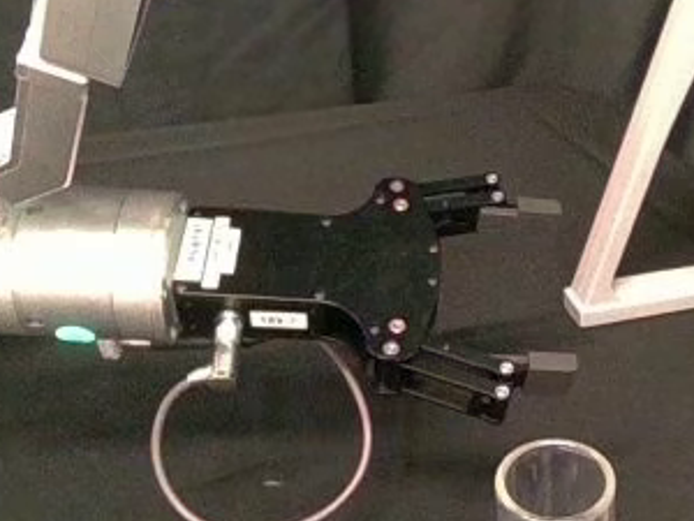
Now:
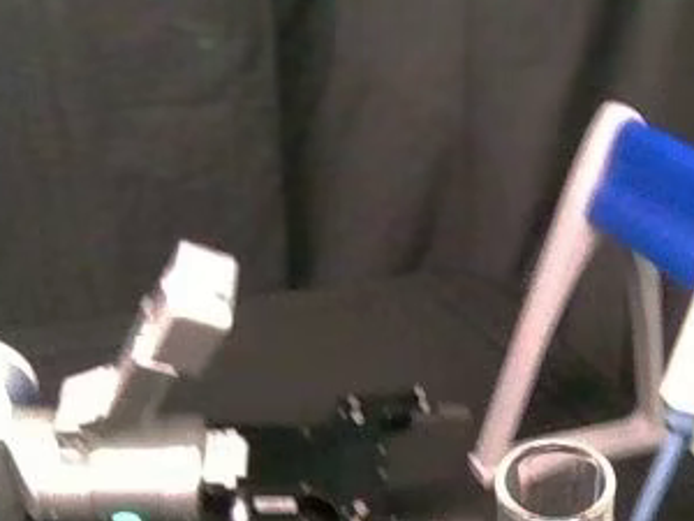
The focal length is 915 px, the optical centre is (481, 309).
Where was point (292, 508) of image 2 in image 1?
[304, 328]
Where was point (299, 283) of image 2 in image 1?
[364, 99]
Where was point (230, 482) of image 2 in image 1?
[210, 283]
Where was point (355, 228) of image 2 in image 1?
[431, 27]
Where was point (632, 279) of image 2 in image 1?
out of view
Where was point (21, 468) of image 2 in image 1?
out of view
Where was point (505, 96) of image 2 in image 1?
out of view
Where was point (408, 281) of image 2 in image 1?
[496, 96]
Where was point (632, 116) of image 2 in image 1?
out of view
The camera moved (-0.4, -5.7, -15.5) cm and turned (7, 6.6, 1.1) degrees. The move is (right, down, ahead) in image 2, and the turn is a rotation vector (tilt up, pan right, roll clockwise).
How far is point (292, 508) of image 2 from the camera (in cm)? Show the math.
Match in image 1: (304, 328)
Lens distortion: small
With the camera's turn undone = (304, 328) rotated by (-7, -6.6, -1.1) degrees = (191, 448)
Shift in x = 191 − 292 = -101 px
Pixels from centre = 191 − 481 = -290 px
Depth = (focal length × move right − pixels from centre × move ahead) ÷ shift = (915 × (-0.4) − (-290) × (-15.5)) ÷ (-101) = (-366 − 4495) ÷ (-101) = -4861 ÷ (-101) = 48.1 cm
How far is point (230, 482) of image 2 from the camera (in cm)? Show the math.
Match in image 1: (210, 283)
Lens distortion: small
With the camera's turn undone = (210, 283) rotated by (-7, -6.6, -1.1) degrees = (90, 403)
Shift in x = 90 − 230 = -140 px
Pixels from centre = 90 − 481 = -391 px
Depth = (focal length × move right − pixels from centre × move ahead) ÷ shift = (915 × (-0.4) − (-391) × (-15.5)) ÷ (-140) = (-366 − 6060.5) ÷ (-140) = -6426.5 ÷ (-140) = 45.9 cm
